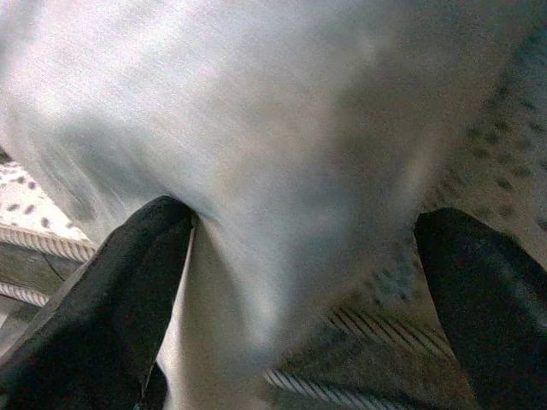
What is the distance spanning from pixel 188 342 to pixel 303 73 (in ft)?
0.253

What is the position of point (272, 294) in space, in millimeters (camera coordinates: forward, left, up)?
(79, 1, -21)

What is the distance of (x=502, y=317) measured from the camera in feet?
0.213

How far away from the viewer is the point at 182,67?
6.9 cm

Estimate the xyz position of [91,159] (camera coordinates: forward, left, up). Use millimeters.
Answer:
(90, 48, 11)

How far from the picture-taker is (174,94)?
0.229 feet

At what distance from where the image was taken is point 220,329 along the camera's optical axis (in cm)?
9.1

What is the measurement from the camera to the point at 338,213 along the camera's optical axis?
0.231 feet

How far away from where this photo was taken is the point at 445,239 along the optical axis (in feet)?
0.271

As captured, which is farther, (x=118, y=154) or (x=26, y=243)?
(x=26, y=243)

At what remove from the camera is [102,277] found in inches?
2.42

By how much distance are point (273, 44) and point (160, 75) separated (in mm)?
25

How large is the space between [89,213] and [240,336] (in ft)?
0.222

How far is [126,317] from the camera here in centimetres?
6.3

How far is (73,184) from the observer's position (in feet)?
0.360

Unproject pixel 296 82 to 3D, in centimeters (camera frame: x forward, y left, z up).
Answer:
(6.2, -0.4, 2.1)

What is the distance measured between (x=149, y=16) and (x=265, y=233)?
5.1 cm

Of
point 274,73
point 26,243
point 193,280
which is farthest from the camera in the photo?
point 26,243

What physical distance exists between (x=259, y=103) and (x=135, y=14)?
3.6 centimetres

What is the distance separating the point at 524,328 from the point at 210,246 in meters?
0.064

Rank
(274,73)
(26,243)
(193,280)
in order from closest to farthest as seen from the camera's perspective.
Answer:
(274,73), (193,280), (26,243)

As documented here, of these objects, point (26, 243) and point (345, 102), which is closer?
point (345, 102)
